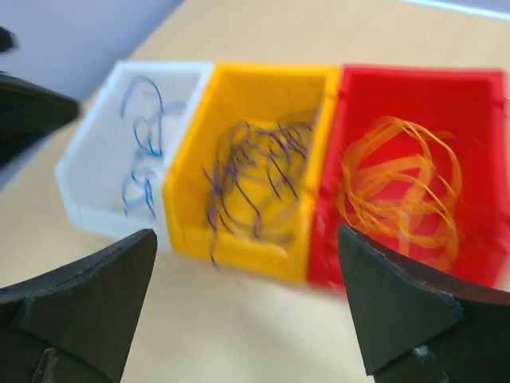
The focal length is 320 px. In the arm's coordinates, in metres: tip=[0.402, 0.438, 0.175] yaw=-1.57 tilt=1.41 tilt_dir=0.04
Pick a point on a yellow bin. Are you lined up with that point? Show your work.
Yellow bin: pixel (257, 93)
Where the gripper would land, going straight down: (287, 299)
Gap right in the picture ≈ -0.013 m
Gap up in the picture ≈ 0.194 m
Picture right, in the arm's axes = (cos(yaw), sin(yaw)) = (cos(-1.57), sin(-1.57)) = (0.001, -1.000)
Picture up, in the arm's axes = (-sin(yaw), cos(yaw)) = (1.000, 0.001)
Move = gap right * picture right + gap up * picture up = -0.013 * (0.001, -1.000) + 0.194 * (1.000, 0.001) = (0.194, 0.013) m
Goal = tip + move = (0.402, 0.438) + (0.194, 0.013) = (0.596, 0.451) m
Length of the move = sqrt(0.194^2 + 0.013^2) = 0.194 m
Lined up (within 0.02 m)? 0.194 >= 0.02, so no
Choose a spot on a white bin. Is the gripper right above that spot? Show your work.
White bin: pixel (112, 167)
Where the gripper would land, going straight down: (287, 299)
Gap right in the picture ≈ -0.189 m
Gap up in the picture ≈ 0.149 m
Picture right, in the arm's axes = (cos(yaw), sin(yaw)) = (cos(-1.57), sin(-1.57)) = (0.001, -1.000)
Picture up, in the arm's axes = (-sin(yaw), cos(yaw)) = (1.000, 0.001)
Move = gap right * picture right + gap up * picture up = -0.189 * (0.001, -1.000) + 0.149 * (1.000, 0.001) = (0.149, 0.189) m
Goal = tip + move = (0.402, 0.438) + (0.149, 0.189) = (0.551, 0.627) m
Length of the move = sqrt(0.149^2 + 0.189^2) = 0.241 m
Lined up (within 0.02 m)? 0.241 >= 0.02, so no
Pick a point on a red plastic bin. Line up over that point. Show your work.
Red plastic bin: pixel (460, 103)
Where the gripper would land, going straight down: (287, 299)
Gap right in the picture ≈ 0.158 m
Gap up in the picture ≈ 0.132 m
Picture right, in the arm's axes = (cos(yaw), sin(yaw)) = (cos(-1.57), sin(-1.57)) = (0.001, -1.000)
Picture up, in the arm's axes = (-sin(yaw), cos(yaw)) = (1.000, 0.001)
Move = gap right * picture right + gap up * picture up = 0.158 * (0.001, -1.000) + 0.132 * (1.000, 0.001) = (0.132, -0.158) m
Goal = tip + move = (0.402, 0.438) + (0.132, -0.158) = (0.534, 0.280) m
Length of the move = sqrt(0.132^2 + (-0.158)^2) = 0.206 m
Already lined up (within 0.02 m)? 0.206 >= 0.02, so no
